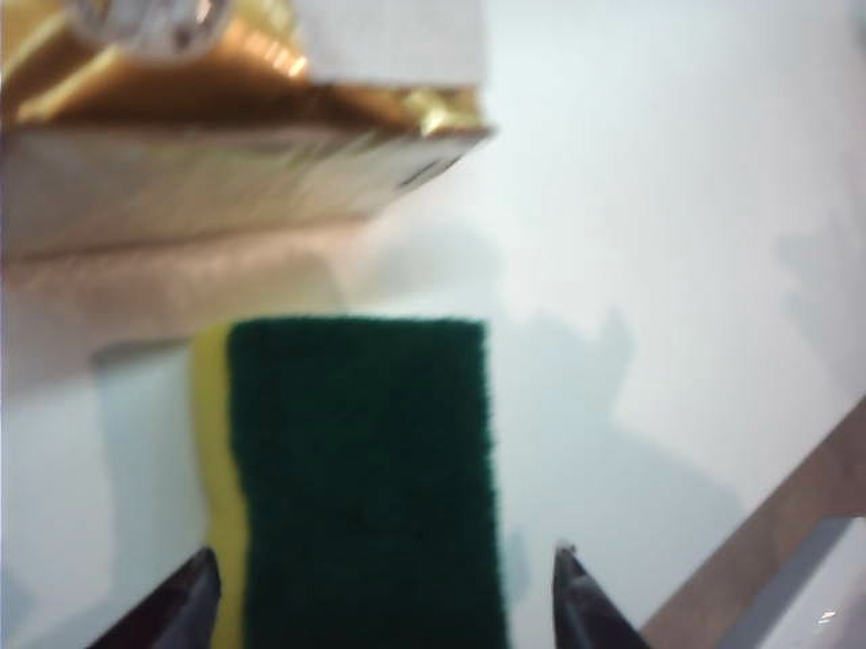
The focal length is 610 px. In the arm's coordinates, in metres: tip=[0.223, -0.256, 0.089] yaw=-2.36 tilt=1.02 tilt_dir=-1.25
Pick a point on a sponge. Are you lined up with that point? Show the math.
Sponge: at (359, 473)
Spot straight below the gripper: (266, 565)
Offset right in the picture ≈ 0.015 m
Offset up in the picture ≈ 0.020 m
Picture right, in the arm's axes = (cos(yaw), sin(yaw)) = (cos(-2.36), sin(-2.36)) = (-0.710, -0.704)
Picture up, in the arm's axes = (-sin(yaw), cos(yaw)) = (0.704, -0.710)
Move = offset right · picture right + offset up · picture up = 0.015 · (-0.710, -0.704) + 0.020 · (0.704, -0.710) = (0.003, -0.025) m
Target = tip + move = (0.223, -0.256) + (0.003, -0.025) = (0.226, -0.281) m
Distance to move = √(0.003² + (-0.025)²) = 0.025 m
Lined up (within 0.02 m)? 0.025 ≥ 0.02, so no
